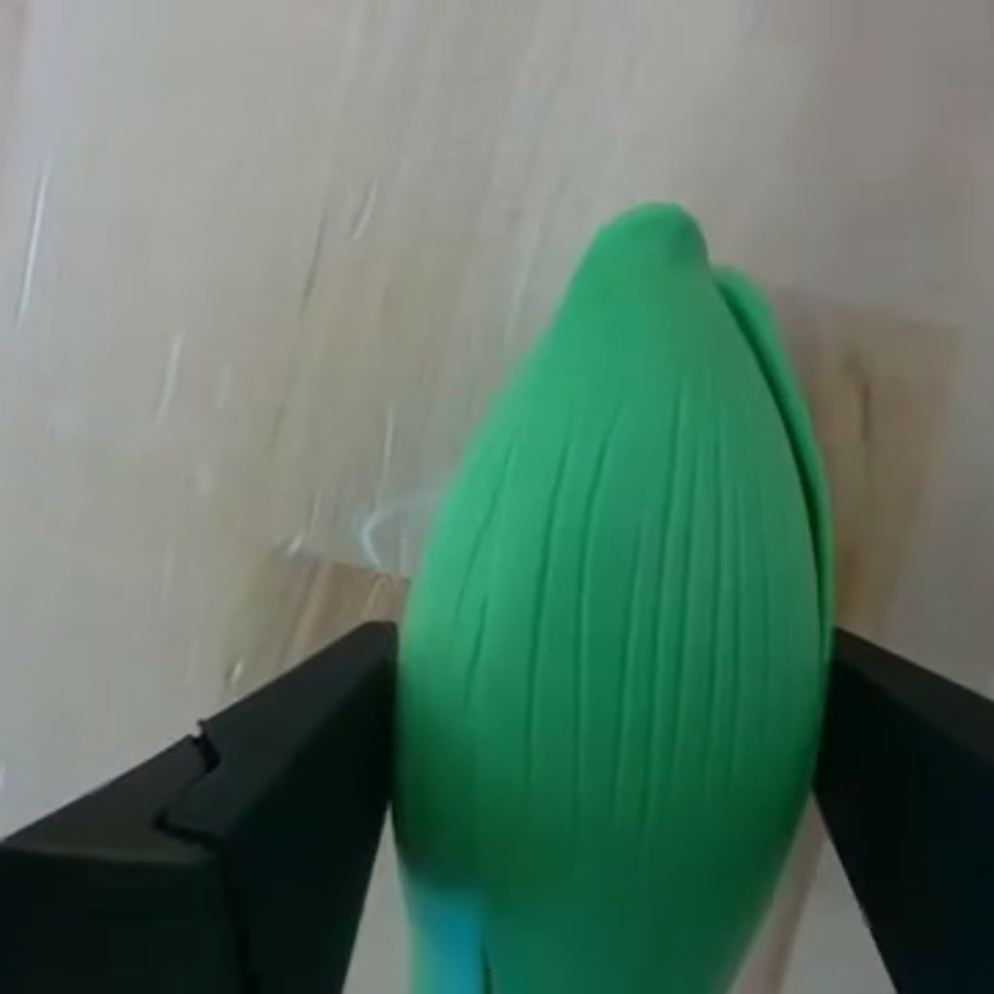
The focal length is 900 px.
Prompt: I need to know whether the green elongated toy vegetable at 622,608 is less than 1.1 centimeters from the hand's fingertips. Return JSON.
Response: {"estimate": false}

